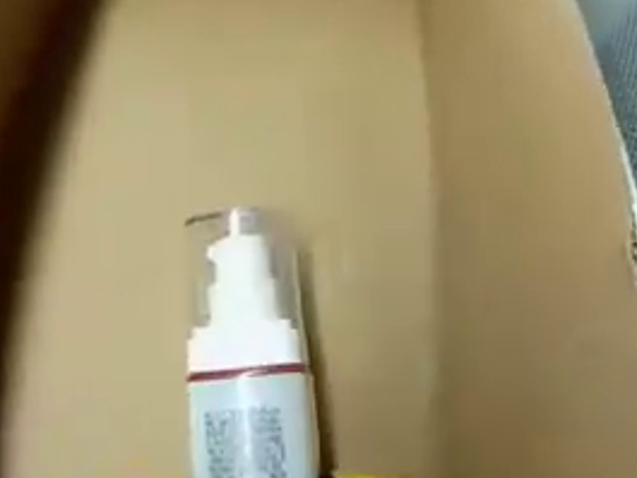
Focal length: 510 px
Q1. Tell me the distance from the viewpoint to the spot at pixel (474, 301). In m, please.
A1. The depth is 0.122 metres.

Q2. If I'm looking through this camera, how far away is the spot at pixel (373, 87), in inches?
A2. About 6.7 inches from the camera.

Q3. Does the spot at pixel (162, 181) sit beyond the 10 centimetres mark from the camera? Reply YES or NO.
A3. YES.

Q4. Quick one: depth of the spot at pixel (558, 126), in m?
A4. The camera is 0.085 metres from the spot at pixel (558, 126).

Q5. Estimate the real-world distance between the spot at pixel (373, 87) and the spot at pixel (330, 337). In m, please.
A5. roughly 0.087 metres

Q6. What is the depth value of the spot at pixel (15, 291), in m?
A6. Roughly 0.133 metres.

